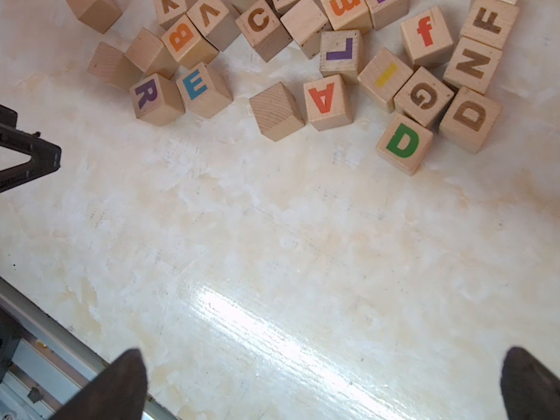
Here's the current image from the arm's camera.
Q: Let's figure out how wide the light-wood letter block at [465, 125] is. I need it in millimeters. Return JSON.
A: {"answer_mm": 29}
